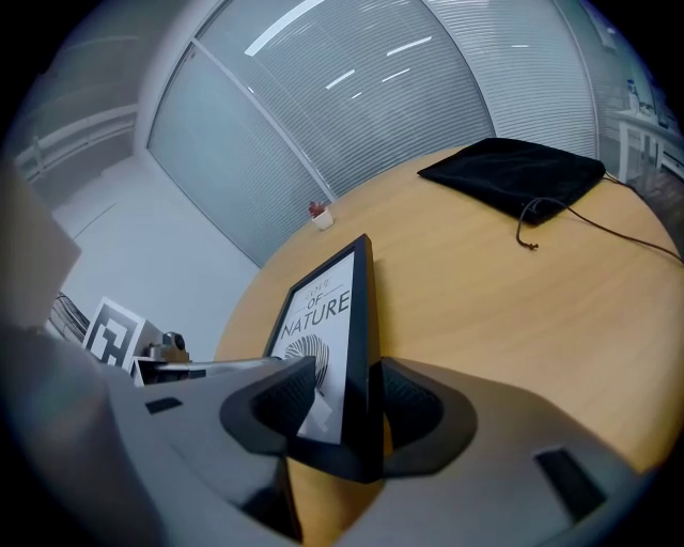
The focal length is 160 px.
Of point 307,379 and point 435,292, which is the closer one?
point 307,379

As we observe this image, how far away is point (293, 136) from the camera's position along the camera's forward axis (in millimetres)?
782

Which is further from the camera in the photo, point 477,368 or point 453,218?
point 453,218

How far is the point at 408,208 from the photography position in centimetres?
28.3

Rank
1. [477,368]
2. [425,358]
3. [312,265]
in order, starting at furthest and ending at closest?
[312,265] > [425,358] > [477,368]

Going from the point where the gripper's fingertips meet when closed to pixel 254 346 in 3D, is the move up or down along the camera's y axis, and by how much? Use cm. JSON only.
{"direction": "down", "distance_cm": 7.2}

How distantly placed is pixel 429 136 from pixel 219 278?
1.989m

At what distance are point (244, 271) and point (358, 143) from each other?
155.8 centimetres

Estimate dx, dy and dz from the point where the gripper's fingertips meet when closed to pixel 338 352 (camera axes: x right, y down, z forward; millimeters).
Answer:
(2, 2, 8)

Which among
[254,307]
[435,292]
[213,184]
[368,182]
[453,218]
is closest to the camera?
[435,292]

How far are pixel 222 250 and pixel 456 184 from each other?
1866 millimetres

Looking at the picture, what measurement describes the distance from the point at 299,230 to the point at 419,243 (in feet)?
2.090

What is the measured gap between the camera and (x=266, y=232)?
1337 mm

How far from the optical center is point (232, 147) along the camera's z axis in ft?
2.715

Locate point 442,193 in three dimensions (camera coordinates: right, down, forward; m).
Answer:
(0.182, -0.157, 0.252)

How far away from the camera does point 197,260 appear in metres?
1.215

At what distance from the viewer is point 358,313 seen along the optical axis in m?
0.118

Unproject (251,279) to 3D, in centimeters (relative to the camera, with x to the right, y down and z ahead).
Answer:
(-100.1, 0.7, 160.9)

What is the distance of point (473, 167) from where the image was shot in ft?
0.748

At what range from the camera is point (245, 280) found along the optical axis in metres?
1.554

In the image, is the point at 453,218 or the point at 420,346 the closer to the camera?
the point at 420,346

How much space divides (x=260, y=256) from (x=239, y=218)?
1.463 feet

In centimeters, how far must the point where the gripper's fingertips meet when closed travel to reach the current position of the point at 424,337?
7.5

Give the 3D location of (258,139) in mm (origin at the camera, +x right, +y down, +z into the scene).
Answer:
(-566, -915, 792)

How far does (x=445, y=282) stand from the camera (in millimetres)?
144

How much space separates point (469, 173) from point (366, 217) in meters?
0.236

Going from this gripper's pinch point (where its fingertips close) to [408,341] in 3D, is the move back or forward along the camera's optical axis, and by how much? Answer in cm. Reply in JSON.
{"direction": "forward", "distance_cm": 2.2}
